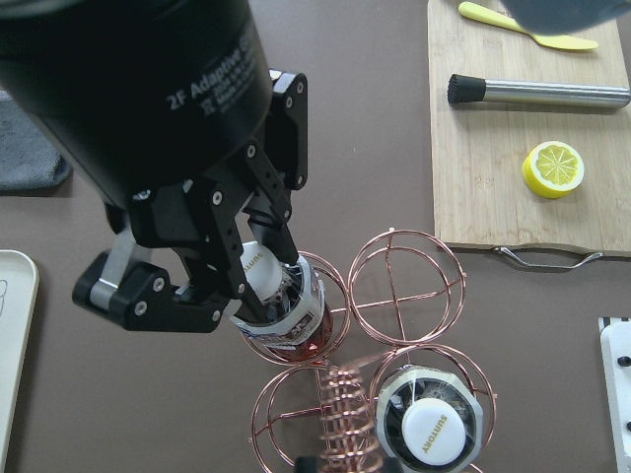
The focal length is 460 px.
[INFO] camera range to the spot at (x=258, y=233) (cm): 26
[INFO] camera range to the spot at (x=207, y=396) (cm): 44
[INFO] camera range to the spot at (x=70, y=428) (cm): 43
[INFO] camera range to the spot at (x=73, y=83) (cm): 12
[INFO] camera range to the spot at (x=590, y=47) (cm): 57
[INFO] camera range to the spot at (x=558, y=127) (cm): 53
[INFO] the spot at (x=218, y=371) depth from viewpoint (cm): 45
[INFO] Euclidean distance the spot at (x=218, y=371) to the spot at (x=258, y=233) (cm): 24
